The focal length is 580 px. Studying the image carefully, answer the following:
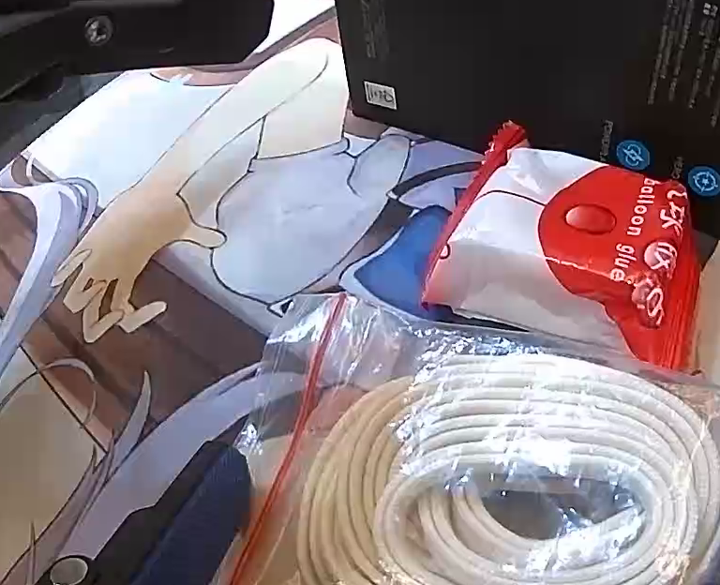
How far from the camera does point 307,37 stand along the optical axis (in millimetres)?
255

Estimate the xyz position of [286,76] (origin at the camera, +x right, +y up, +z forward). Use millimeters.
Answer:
(-34, 91, 234)

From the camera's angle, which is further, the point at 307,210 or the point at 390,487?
the point at 307,210

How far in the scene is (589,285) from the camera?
0.377 ft

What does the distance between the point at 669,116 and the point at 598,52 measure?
25mm

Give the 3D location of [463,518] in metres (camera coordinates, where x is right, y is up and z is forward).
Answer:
(0.016, -0.039, 0.092)

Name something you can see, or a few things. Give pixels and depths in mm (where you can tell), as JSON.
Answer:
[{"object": "black box", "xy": [648, 83], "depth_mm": 127}, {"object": "red-and-white packet", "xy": [568, 252], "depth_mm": 119}, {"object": "cream-white rope coil", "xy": [526, 505]}]

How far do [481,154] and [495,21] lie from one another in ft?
0.162

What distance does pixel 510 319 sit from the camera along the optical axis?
13.2cm

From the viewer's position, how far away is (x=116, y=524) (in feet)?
0.402

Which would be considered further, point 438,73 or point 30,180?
point 30,180

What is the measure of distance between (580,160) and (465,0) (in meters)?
0.055

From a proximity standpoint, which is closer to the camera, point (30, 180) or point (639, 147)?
point (639, 147)

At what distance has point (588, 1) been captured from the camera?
0.122 metres

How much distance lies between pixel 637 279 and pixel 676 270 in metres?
0.014

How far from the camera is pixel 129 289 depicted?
16.9 centimetres

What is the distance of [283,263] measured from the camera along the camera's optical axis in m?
0.164

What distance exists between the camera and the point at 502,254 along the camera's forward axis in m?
0.125
